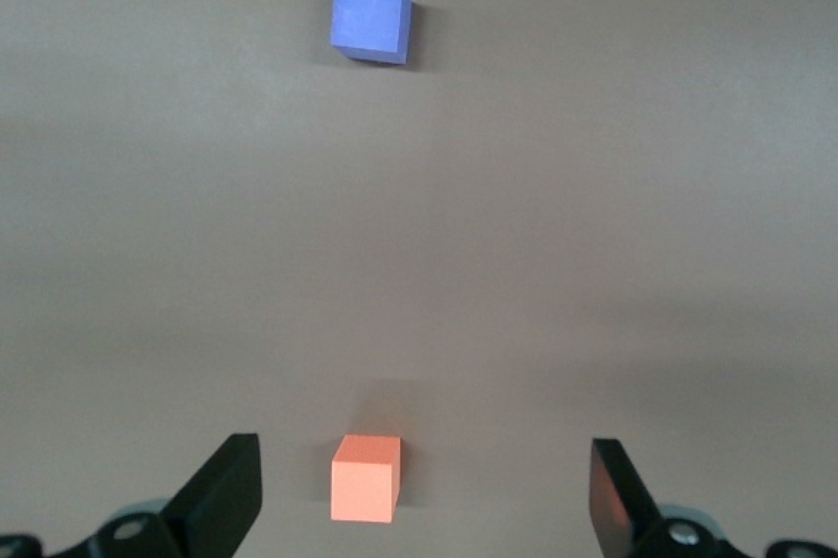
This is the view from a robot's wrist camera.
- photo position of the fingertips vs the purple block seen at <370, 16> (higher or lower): Lower.
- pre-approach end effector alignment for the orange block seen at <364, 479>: Left by 0.087 m; down by 0.214 m.
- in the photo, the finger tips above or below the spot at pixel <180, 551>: Above.
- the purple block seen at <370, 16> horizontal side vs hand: Left.
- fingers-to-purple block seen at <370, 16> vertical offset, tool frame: Up by 0.219 m.
